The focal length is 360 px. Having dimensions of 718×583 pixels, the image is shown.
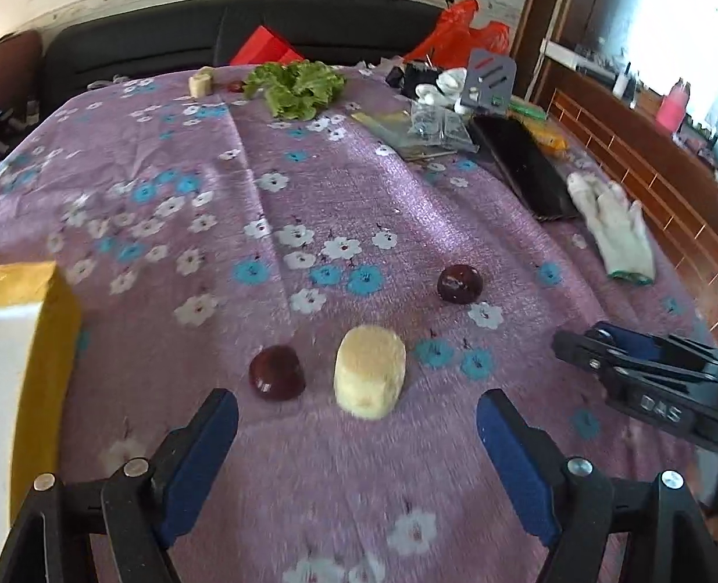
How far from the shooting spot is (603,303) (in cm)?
24.6

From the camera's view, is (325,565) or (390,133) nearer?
(325,565)

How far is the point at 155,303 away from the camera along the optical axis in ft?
0.64

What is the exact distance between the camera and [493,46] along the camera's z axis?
35.24 inches

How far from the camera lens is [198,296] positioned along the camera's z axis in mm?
202

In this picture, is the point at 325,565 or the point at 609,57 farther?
the point at 609,57

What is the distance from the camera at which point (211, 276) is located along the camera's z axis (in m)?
0.21

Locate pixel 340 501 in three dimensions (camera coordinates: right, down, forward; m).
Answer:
(-0.008, 0.095, 0.142)

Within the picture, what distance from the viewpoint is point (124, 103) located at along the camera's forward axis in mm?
386

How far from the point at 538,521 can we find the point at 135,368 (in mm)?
194

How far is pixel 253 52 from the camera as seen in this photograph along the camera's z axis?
817 millimetres

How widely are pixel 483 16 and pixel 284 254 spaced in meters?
1.79

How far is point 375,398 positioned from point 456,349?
71 mm

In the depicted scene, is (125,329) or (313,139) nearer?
(125,329)

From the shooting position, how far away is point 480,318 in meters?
0.22

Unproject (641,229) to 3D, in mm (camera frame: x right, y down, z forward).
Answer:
(289, -65, 277)

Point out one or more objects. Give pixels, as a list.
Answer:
- yellow-walled tray [43, 346]

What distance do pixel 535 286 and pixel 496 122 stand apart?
23.2 centimetres
